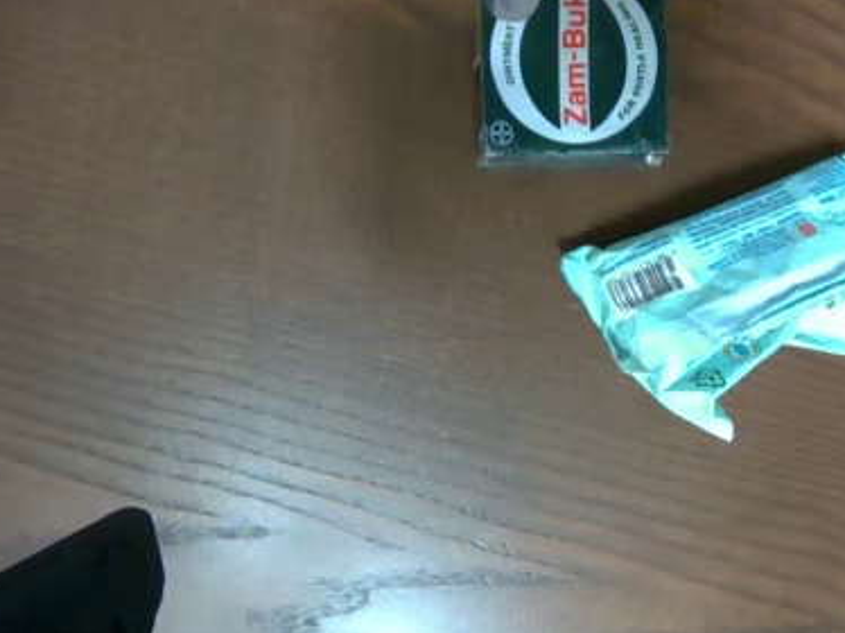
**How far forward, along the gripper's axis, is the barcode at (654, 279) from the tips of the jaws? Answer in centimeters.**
about 15.0 centimeters

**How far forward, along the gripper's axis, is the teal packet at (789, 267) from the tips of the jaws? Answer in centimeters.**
about 14.9 centimeters

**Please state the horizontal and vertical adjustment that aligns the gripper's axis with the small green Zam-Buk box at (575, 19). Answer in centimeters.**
right 2.0 centimeters; up 4.7 centimeters

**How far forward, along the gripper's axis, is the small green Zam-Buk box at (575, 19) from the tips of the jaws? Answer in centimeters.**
about 18.2 centimeters

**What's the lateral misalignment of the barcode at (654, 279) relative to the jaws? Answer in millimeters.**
right 47 millimeters

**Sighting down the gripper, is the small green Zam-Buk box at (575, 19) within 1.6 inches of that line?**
nope

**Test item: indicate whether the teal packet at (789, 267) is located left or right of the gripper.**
right

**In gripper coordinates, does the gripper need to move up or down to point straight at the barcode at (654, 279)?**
down

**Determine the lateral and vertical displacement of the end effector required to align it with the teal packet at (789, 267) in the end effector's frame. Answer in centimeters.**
right 9.1 centimeters; down 2.6 centimeters

